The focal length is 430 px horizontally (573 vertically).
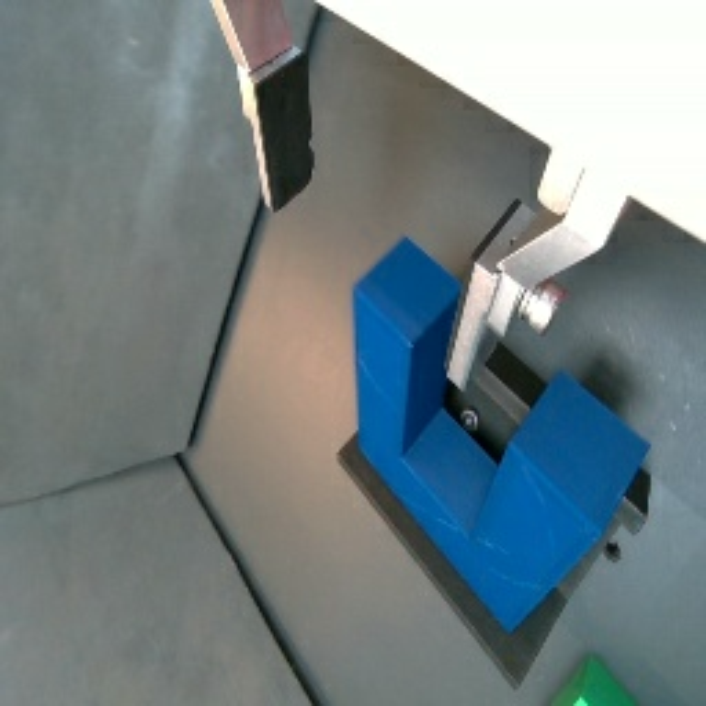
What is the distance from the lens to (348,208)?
277 mm

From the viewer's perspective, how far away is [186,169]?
30.7 centimetres

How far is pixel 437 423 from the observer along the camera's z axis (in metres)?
0.207

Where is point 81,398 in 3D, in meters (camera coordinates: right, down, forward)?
(-0.224, 0.029, 0.362)

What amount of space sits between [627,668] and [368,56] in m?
0.279

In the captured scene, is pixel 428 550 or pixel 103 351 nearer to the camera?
pixel 428 550

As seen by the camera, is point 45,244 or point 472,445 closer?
point 472,445

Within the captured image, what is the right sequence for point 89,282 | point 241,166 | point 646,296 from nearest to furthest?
point 646,296, point 241,166, point 89,282

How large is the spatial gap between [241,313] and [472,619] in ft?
0.766

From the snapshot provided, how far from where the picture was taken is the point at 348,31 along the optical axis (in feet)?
0.889

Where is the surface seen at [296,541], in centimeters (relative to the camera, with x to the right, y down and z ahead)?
(-3.6, 10.5, 31.7)

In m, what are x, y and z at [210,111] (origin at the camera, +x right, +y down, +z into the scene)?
(-0.092, -0.124, 0.295)

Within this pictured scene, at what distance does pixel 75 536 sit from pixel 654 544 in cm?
42.3

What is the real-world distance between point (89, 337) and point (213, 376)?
0.100 metres

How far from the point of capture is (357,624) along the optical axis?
0.286 meters

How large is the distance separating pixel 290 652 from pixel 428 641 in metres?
0.123

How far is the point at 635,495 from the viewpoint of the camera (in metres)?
0.158

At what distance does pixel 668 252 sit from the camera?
0.180 metres

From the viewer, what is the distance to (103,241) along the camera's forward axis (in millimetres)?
321

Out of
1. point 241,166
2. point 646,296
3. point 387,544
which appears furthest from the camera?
point 241,166

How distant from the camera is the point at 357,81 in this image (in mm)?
269

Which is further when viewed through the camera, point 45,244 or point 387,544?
point 45,244

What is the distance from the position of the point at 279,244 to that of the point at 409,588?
196mm
